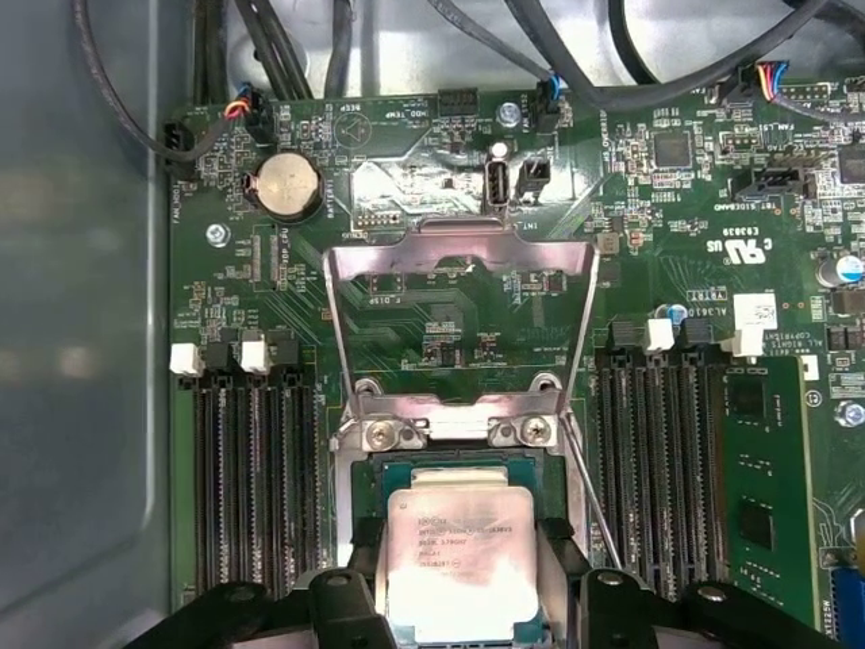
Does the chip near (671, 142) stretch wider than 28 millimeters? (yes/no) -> No.
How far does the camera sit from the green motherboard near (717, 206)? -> 16.8 centimeters.
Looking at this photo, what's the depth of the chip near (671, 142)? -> 17.0 centimeters.
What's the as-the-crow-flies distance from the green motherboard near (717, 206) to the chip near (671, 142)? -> 2.5 centimeters.
